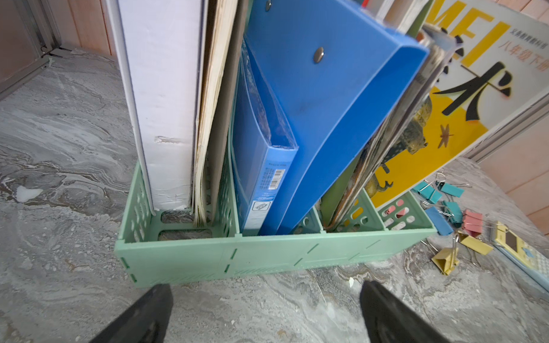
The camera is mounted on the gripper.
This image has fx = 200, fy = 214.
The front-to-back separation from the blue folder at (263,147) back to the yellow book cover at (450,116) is 10.7 cm.
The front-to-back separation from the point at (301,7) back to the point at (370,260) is 15.1 cm.
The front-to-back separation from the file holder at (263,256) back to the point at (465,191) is 33.3 cm.
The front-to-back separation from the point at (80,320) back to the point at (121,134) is 12.4 cm.
